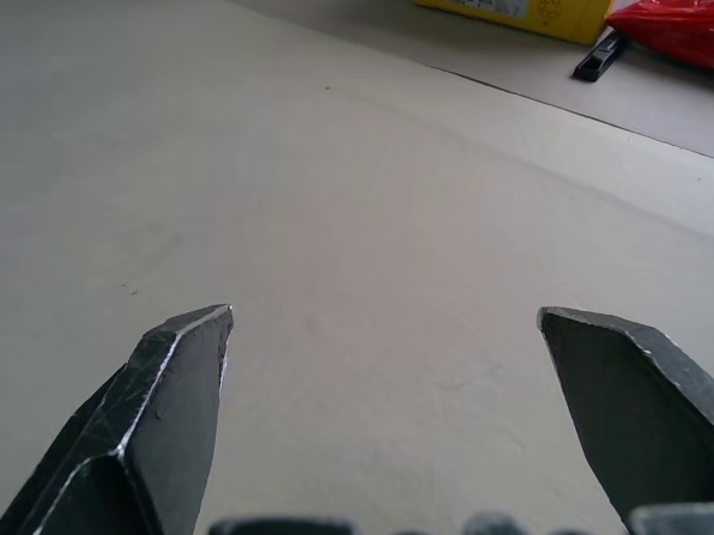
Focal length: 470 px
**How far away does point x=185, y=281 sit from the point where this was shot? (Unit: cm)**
18.2 cm

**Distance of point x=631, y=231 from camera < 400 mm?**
yes

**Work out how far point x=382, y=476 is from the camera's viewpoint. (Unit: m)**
0.128 m

